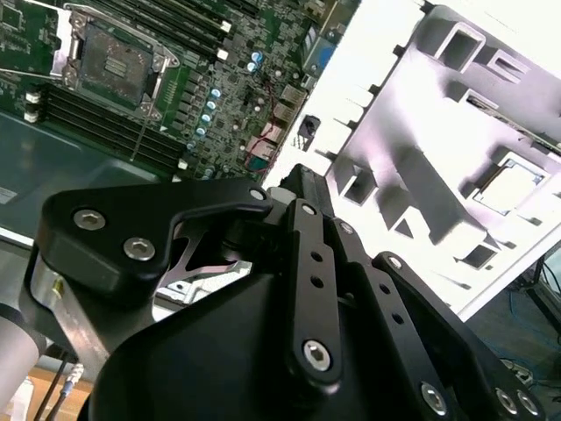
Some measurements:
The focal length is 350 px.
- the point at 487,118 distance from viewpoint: 34 cm
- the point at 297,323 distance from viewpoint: 7 cm
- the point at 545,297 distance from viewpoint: 107 cm
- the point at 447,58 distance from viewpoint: 30 cm
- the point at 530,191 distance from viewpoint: 38 cm
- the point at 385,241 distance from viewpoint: 43 cm
